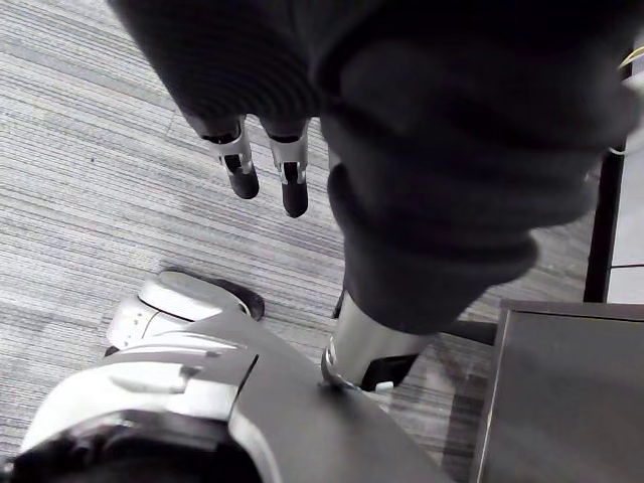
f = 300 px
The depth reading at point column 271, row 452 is 0.081 m.
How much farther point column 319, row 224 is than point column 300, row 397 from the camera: 0.496 m.
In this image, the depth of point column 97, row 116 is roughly 0.517 m.
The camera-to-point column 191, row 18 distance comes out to 0.059 m.
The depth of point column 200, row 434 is 0.089 m.
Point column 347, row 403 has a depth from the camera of 0.111 m.
